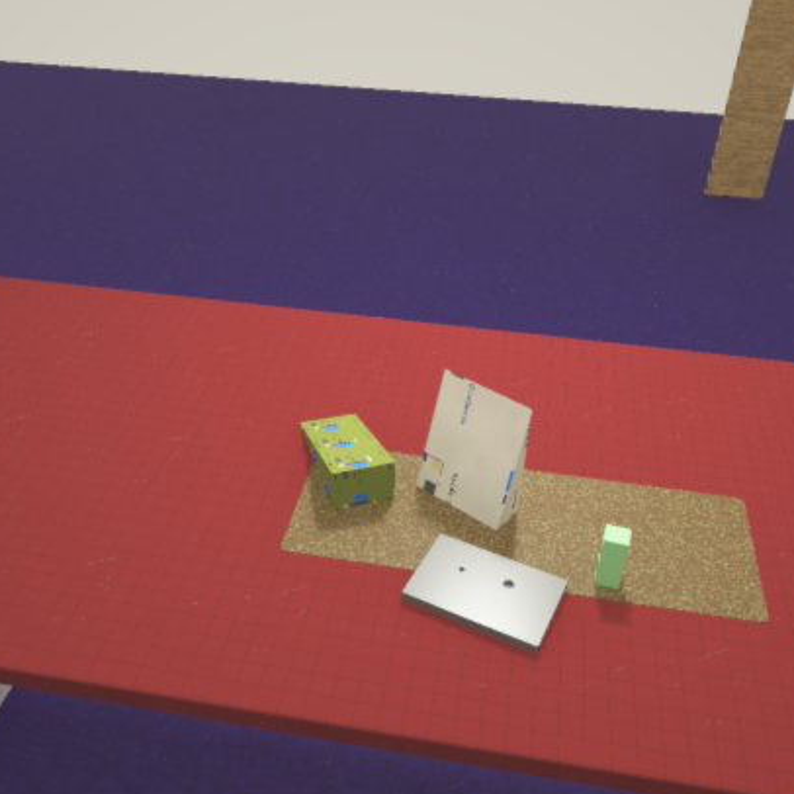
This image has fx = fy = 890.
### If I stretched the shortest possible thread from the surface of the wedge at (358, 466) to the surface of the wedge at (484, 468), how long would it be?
About 4 cm

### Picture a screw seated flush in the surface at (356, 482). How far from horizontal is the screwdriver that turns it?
About 0 degrees

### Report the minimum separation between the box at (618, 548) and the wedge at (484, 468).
About 12 cm

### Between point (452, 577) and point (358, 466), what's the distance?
About 18 cm

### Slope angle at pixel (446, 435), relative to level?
About 74 degrees

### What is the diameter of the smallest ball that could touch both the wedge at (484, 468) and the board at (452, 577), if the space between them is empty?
About 5 cm

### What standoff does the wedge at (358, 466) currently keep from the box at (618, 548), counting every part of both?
About 26 cm

